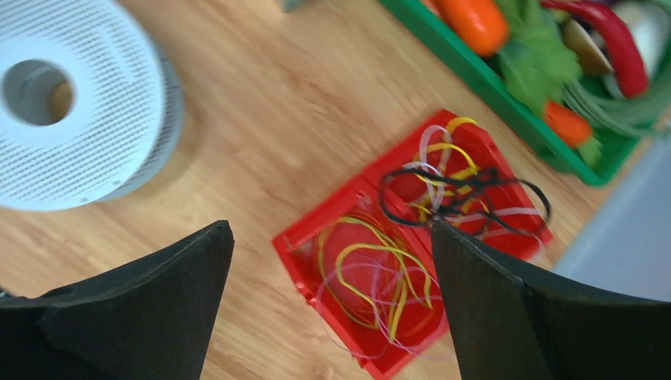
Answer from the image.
**Question:** How far does the spool sit from the gripper fingertips?
**Answer:** 258 millimetres, roughly.

**Question:** Please say if the green tray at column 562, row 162 is on the left or right of the tool.
**Answer:** Right, that's it.

**Question:** How far ahead of the fingertips is the green tray, measured along the gripper's pointing direction?
**Answer:** 200 millimetres from the fingertips.

